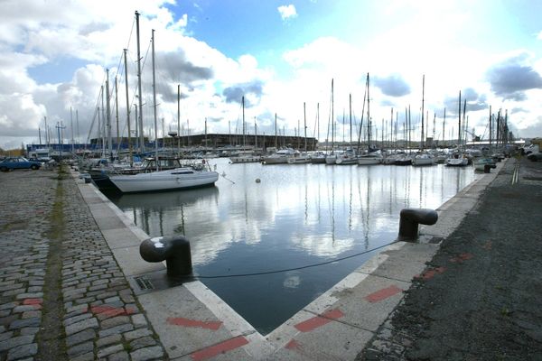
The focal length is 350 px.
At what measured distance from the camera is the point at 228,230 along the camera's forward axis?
43.2ft

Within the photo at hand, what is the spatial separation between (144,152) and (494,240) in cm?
3845

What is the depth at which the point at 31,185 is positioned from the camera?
2530 centimetres

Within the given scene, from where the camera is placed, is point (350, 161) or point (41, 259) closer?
point (41, 259)

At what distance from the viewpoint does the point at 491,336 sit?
4.14 meters

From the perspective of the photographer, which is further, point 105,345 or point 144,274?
point 144,274

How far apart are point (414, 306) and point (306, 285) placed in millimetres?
2710

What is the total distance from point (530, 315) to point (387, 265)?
2.41 m

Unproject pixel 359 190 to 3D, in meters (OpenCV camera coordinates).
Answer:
(6.24, 0.74, 25.14)

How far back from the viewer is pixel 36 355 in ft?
12.5

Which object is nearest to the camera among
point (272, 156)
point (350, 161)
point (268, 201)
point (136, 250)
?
point (136, 250)

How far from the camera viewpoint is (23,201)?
16562 mm

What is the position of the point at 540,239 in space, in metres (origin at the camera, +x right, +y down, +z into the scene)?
(6.54, 1.44, 8.61)

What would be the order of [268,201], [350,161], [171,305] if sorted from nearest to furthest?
[171,305]
[268,201]
[350,161]

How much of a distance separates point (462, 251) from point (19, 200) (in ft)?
60.9

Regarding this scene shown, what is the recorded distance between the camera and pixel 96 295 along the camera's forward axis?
542cm

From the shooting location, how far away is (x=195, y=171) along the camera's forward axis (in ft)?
96.0

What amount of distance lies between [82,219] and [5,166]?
42317 mm

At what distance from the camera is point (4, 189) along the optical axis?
72.2 feet

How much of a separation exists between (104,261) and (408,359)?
5986 mm

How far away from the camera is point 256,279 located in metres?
7.79

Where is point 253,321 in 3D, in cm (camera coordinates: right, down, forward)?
(-29, 232, 583)

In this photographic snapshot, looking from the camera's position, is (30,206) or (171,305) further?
(30,206)
